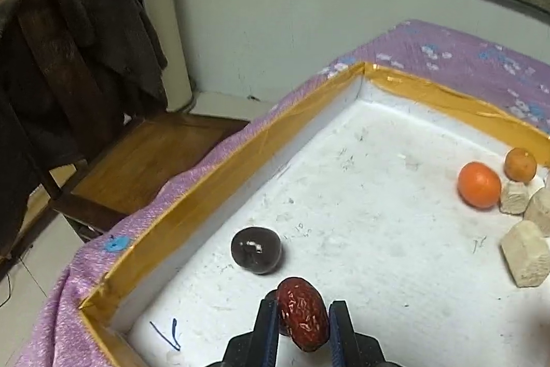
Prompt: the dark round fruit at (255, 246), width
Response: 0.027 metres

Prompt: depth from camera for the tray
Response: 0.228 metres

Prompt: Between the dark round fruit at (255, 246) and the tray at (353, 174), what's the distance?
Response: 0.102 metres

